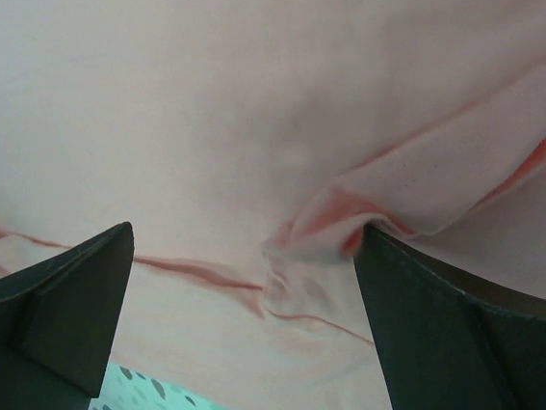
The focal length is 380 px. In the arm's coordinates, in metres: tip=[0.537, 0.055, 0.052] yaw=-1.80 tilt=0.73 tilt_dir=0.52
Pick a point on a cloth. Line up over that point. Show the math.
Cloth: pixel (249, 103)
Spot straight below the gripper: (280, 200)
Offset right in the image ≈ -0.015 m
Offset up in the image ≈ 0.043 m
Image right, in the arm's axes = (cos(yaw), sin(yaw)) = (cos(-1.80), sin(-1.80)) = (-0.227, -0.974)
Image up, in the arm's axes = (-sin(yaw), cos(yaw)) = (0.974, -0.227)
Move = offset right × image right + offset up × image up = -0.015 × (-0.227, -0.974) + 0.043 × (0.974, -0.227) = (0.045, 0.005) m
Goal = tip + move = (0.537, 0.055) + (0.045, 0.005) = (0.582, 0.060) m
Distance to move = √(0.045² + 0.005²) = 0.045 m
Lined up already (within 0.02 m)? 0.045 ≥ 0.02, so no
